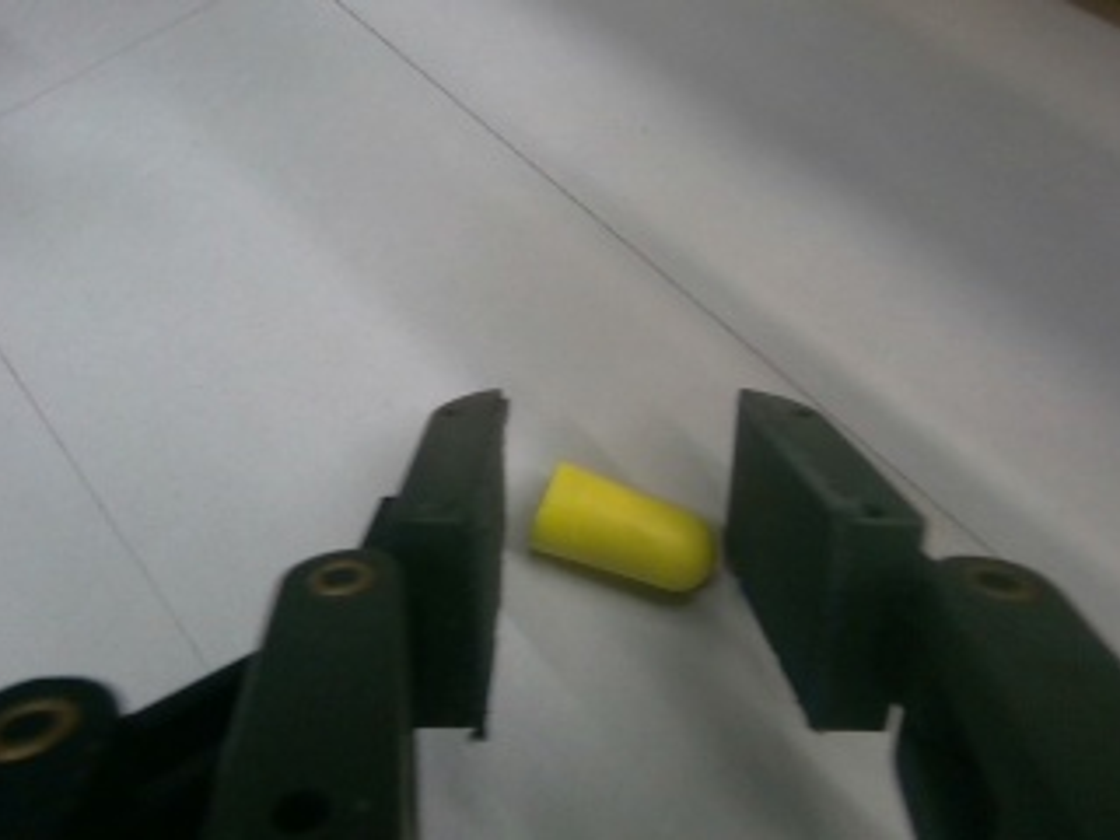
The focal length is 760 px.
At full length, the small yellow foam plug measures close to 2.5 centimetres.
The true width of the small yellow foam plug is 1.1 centimetres.
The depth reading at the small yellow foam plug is 10.0 centimetres.
